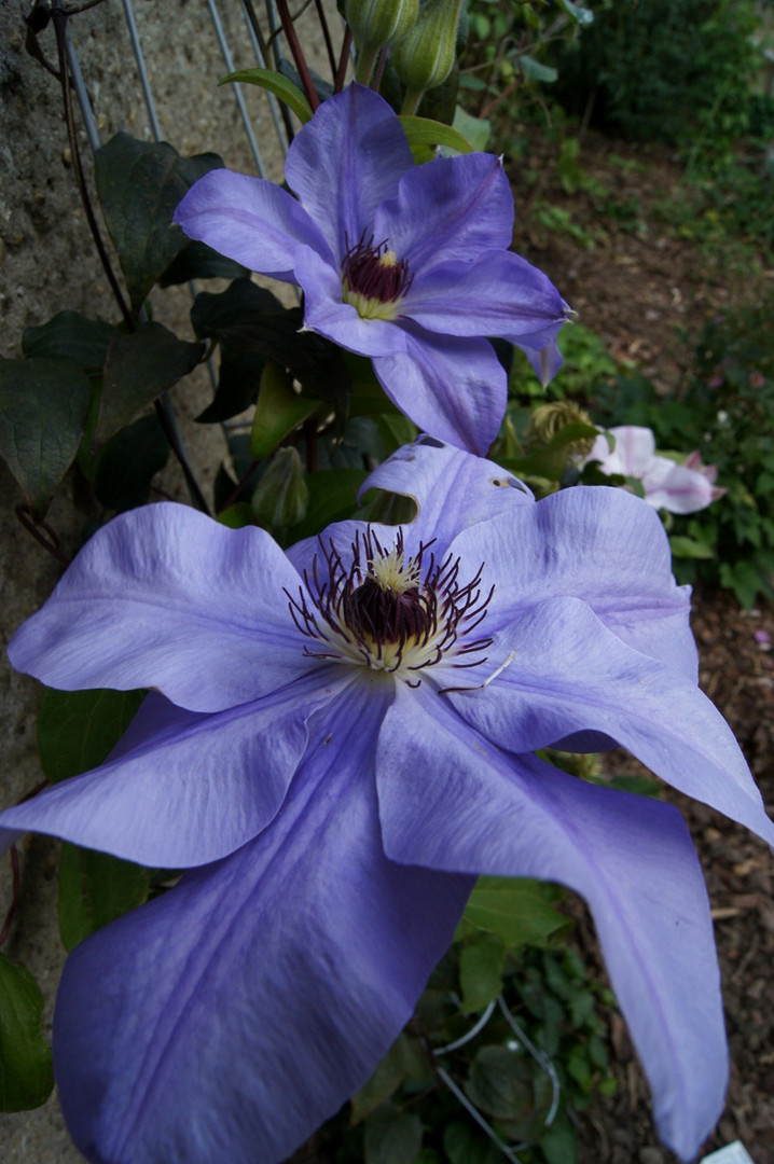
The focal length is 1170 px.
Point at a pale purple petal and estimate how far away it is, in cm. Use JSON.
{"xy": [169, 612], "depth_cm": 27.4}
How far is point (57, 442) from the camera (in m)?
0.301
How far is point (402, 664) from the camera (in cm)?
28.7
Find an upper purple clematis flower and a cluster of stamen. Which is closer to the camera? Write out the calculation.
Upper purple clematis flower: at (395, 260), depth ≈ 34.0 cm
Cluster of stamen: at (390, 609), depth ≈ 27.8 cm
Compare the depths: 27.8 < 34.0
Closer: cluster of stamen
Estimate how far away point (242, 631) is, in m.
0.279
